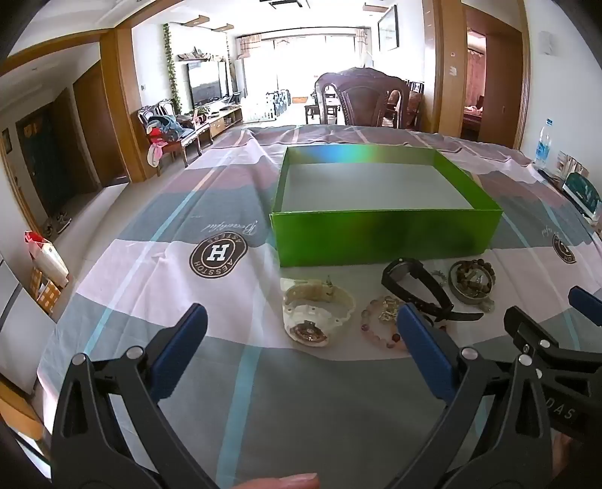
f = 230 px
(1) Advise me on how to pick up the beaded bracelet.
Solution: Pinch the beaded band gently from one side and lift slowly so it doesn't snag or snap.
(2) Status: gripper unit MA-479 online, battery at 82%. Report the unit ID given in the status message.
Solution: MA-479
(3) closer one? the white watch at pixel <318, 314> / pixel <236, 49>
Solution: the white watch at pixel <318, 314>
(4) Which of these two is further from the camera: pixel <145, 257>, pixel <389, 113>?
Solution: pixel <389, 113>
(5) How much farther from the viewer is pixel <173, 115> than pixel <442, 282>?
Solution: 104.5 in
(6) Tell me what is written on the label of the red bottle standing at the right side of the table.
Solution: The bottle at the right side of the table is clear with a blue cap, not red.
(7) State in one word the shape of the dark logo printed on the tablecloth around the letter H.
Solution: Circle
